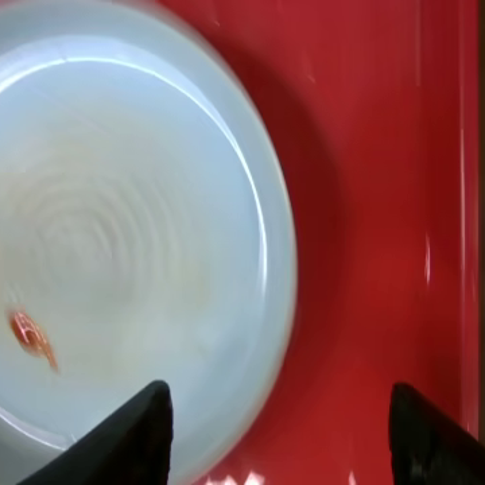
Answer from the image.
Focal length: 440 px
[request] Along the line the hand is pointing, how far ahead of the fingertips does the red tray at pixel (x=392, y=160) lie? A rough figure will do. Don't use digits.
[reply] Three inches.
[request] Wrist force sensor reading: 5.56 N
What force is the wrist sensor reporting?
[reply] 5.56 N
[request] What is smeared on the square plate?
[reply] The plate is round, not square, and it has a small reddish-brown smear on it.
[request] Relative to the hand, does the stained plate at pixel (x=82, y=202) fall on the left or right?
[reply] Left.
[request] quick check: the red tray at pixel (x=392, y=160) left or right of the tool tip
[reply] Right.
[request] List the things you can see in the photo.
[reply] plate, reddish-brown smear, red tray, black gripper fingers
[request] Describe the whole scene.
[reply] A pale, round plate with a small reddish-brown smear rests on a glossy red tray. The plate is partly cut off at the left, and two dark gripper fingertips reach in from the bottom of the view.
